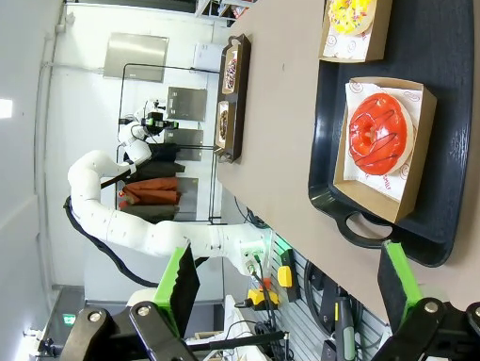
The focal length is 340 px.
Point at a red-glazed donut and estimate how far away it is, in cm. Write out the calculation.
Pixel: (382, 131)
Edge pixels: (381, 93), (381, 174)
Apparent size = 174 - 93 = 81 px
Actual size: about 9.1 cm
Distance from the camera = focal length * actual size / apparent size = 340 * 9.1 / 81 = 38.2 cm
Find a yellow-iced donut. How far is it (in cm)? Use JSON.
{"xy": [352, 4], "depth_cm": 42.0}
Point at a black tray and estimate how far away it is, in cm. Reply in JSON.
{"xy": [430, 36], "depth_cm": 33.8}
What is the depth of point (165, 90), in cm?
415.2
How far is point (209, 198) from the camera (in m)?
4.59
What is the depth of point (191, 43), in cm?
417.3
